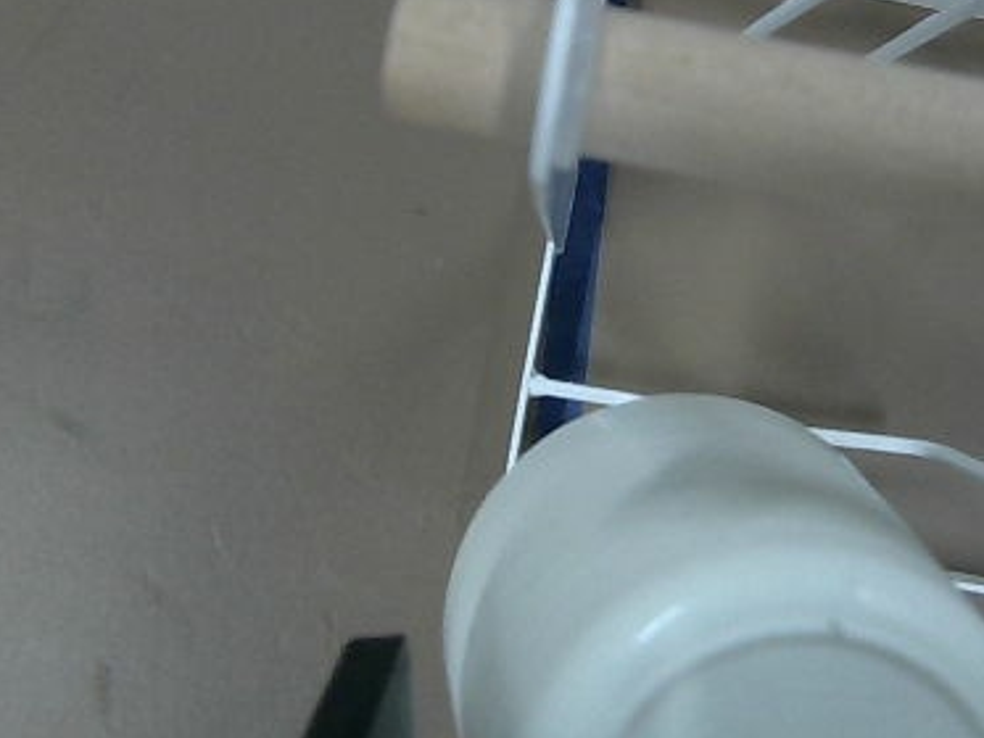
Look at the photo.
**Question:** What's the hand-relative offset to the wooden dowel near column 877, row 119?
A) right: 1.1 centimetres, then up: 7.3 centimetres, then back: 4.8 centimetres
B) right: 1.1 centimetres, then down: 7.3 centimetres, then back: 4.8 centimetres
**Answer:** A

